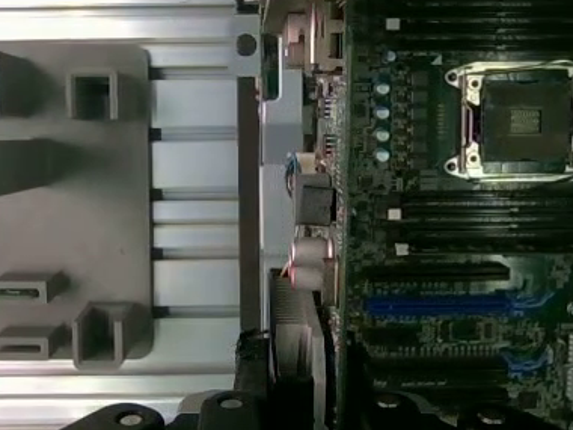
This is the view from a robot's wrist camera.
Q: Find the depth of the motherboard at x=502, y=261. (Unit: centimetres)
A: Depth: 38.1 centimetres.
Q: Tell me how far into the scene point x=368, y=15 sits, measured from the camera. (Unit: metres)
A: Close to 0.356 metres.
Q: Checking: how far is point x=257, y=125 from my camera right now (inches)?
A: I'd say 14.5 inches.
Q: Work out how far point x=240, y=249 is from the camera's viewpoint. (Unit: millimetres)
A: 381 millimetres or so.
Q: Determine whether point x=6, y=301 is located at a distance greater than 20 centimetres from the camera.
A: Yes.
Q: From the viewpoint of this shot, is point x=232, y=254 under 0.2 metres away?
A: No.
